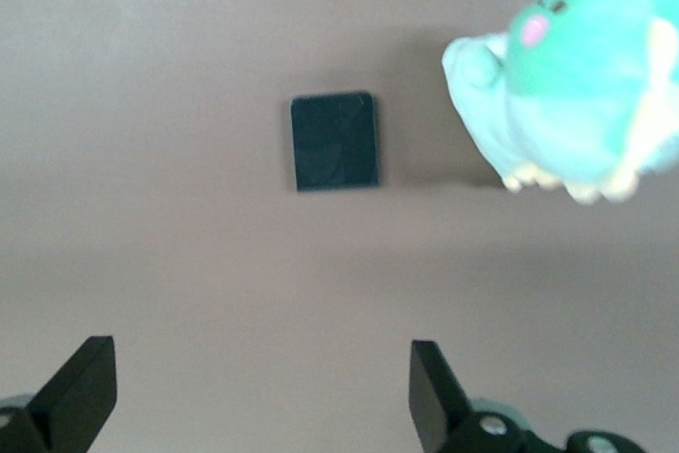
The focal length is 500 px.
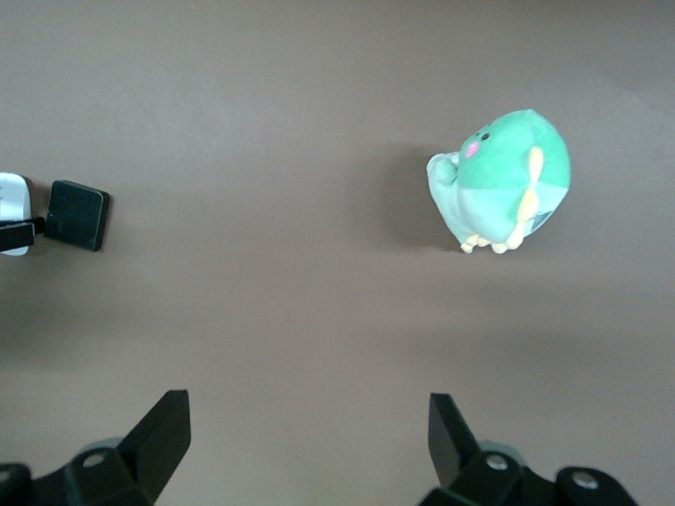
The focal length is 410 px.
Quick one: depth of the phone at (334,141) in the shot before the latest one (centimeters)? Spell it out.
Forty-three centimetres.

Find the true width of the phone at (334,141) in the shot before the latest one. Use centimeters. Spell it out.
Seven centimetres.

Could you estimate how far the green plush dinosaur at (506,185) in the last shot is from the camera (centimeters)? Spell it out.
Thirty-seven centimetres.

